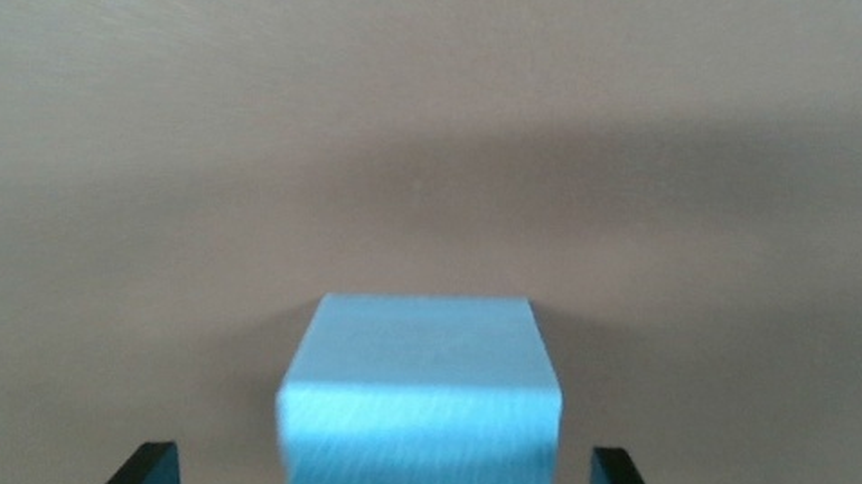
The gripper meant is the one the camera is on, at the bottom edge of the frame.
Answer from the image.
Question: up or down in the cam view to aim at the sky-blue block near column 420, row 403
Answer: up

